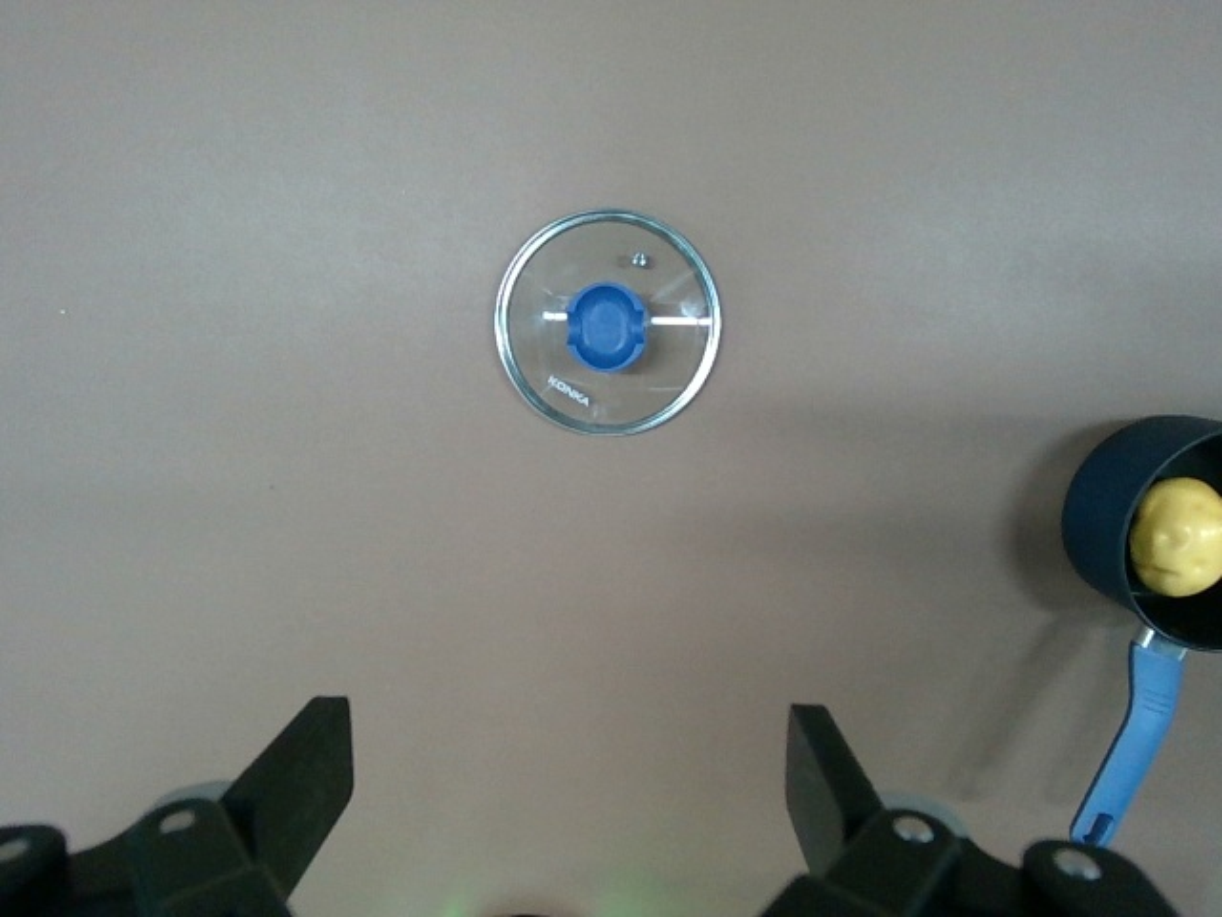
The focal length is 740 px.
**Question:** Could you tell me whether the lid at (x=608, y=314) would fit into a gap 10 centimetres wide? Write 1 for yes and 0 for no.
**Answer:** 0

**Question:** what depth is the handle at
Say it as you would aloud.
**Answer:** Fifty-four centimetres.

